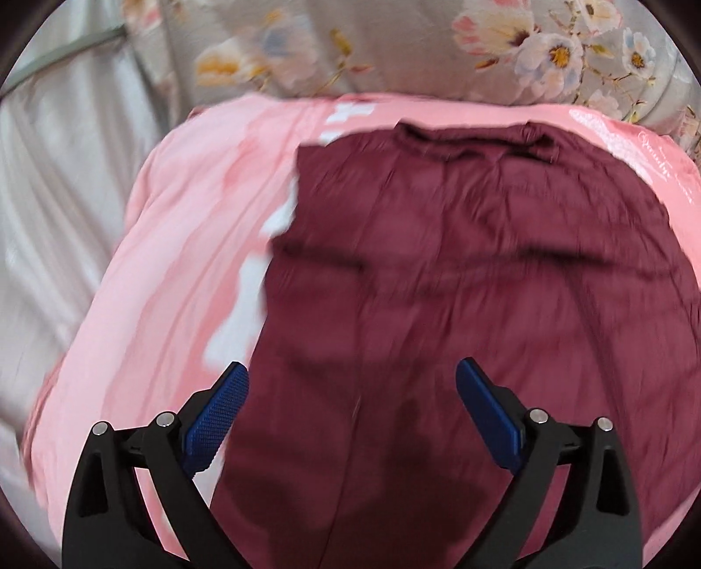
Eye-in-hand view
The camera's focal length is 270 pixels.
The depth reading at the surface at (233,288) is 19.9 cm.
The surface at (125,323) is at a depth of 19.7 cm.
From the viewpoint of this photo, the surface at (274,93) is 49.0 cm away.
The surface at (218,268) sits 22.0 cm from the camera.
